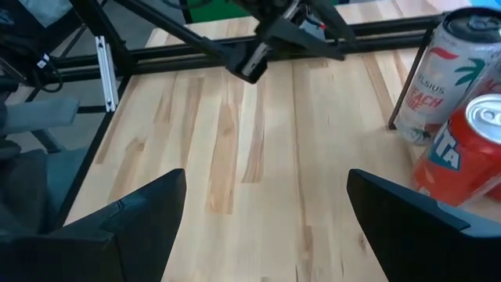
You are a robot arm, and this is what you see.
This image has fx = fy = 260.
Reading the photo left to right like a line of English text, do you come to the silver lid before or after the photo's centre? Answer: after
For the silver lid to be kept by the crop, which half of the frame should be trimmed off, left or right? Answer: left
